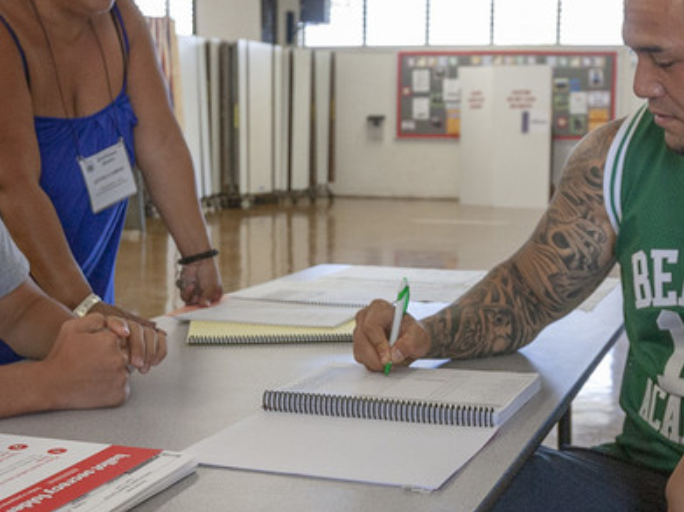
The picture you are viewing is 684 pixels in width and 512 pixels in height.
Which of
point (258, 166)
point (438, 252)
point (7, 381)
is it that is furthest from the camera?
point (258, 166)

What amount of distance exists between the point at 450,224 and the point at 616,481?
10.8 meters

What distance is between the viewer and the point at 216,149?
13.3 metres

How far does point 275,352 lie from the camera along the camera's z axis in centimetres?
190

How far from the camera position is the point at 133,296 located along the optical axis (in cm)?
728

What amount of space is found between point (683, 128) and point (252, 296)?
3.55 ft

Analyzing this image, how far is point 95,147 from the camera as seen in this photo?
96.0 inches

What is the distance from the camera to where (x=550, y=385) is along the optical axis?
1.64 metres

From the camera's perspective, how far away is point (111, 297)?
2.78 metres

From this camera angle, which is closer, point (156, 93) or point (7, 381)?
point (7, 381)

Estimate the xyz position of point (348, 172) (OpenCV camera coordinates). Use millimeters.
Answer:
(104, -1222, 17042)

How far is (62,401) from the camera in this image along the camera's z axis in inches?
57.6

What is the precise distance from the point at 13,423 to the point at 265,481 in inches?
15.8

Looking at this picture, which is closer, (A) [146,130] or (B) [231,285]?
(A) [146,130]

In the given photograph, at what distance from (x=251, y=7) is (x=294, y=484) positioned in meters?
15.6

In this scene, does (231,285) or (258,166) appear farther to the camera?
(258,166)

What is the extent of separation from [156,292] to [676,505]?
6.25 meters

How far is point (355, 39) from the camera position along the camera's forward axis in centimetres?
1689

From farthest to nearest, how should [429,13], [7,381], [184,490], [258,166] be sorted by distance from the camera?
1. [429,13]
2. [258,166]
3. [7,381]
4. [184,490]

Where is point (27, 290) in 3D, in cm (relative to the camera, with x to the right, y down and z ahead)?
(-51, 6, 191)

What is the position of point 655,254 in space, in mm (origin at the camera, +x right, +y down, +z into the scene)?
(456, -2, 1687)

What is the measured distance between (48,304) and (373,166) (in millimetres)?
15085

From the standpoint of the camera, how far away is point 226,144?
44.3 ft
